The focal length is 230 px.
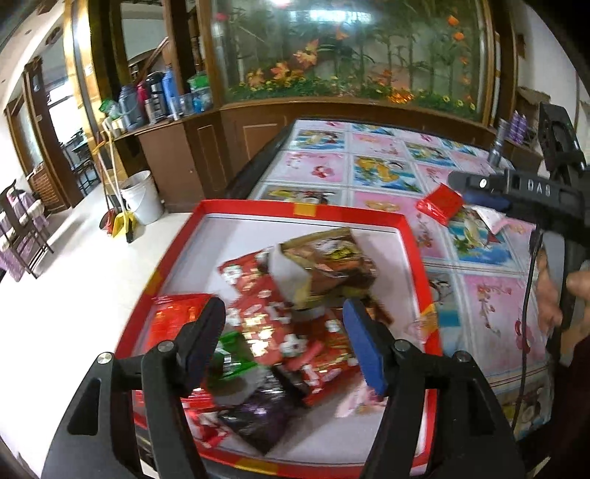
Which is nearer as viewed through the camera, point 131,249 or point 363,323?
point 363,323

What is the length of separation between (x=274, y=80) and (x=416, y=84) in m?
0.876

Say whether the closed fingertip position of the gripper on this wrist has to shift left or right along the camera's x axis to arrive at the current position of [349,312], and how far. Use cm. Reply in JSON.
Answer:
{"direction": "right", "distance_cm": 3.1}

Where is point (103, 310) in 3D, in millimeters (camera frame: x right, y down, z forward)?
(-1146, 438, 1057)

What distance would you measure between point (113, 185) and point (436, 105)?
247.1 cm

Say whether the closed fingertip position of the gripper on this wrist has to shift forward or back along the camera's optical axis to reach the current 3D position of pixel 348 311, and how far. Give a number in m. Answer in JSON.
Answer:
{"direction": "back", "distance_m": 0.028}

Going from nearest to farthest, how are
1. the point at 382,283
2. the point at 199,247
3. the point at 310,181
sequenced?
the point at 382,283, the point at 199,247, the point at 310,181

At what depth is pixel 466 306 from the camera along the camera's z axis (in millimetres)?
177

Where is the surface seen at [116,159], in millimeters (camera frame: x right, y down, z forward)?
(-1373, -670, 1401)

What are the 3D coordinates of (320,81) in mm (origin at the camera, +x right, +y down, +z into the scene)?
(216, -937, 1084)

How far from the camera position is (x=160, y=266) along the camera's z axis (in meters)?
0.206

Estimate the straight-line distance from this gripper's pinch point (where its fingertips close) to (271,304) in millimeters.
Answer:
35

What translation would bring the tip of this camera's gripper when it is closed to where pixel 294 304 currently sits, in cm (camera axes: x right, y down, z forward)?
(0.8, 1.1, 3.2)

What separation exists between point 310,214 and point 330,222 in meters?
0.026

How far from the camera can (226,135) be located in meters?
1.338

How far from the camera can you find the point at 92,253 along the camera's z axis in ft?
4.739

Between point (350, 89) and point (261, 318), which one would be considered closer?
point (261, 318)

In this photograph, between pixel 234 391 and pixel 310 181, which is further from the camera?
pixel 310 181

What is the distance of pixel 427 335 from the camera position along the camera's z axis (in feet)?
0.489

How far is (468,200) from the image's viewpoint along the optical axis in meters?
0.296

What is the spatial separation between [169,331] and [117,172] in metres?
1.971

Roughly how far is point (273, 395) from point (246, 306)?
0.069 m

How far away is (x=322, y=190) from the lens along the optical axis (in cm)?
34.9

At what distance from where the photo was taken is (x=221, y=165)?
1.469 metres

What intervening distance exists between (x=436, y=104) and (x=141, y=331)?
1.654m

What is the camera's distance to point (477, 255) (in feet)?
0.727

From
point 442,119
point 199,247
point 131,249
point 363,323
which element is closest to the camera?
point 363,323
